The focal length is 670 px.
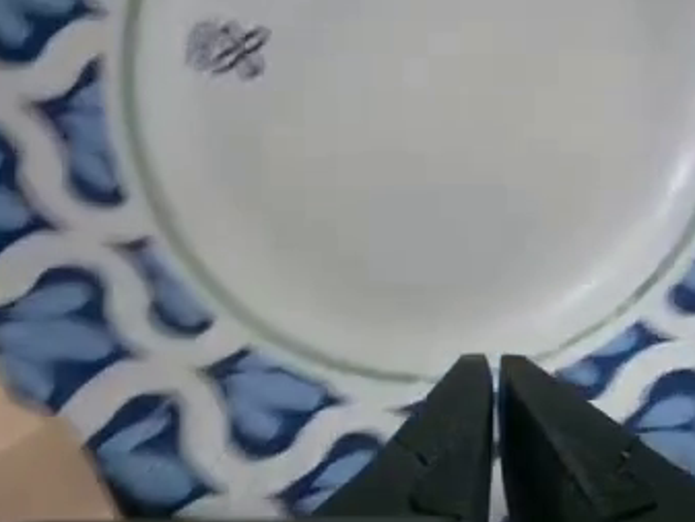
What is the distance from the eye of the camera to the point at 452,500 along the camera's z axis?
60 millimetres

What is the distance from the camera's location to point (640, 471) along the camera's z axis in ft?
0.208

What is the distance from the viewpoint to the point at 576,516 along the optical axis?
62 mm

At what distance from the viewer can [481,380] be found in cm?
9.2

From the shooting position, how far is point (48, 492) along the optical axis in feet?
0.903

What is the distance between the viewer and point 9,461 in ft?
0.932

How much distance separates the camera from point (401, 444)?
2.85 inches

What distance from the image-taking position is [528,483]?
0.257 ft

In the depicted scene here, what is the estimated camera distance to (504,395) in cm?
9.2
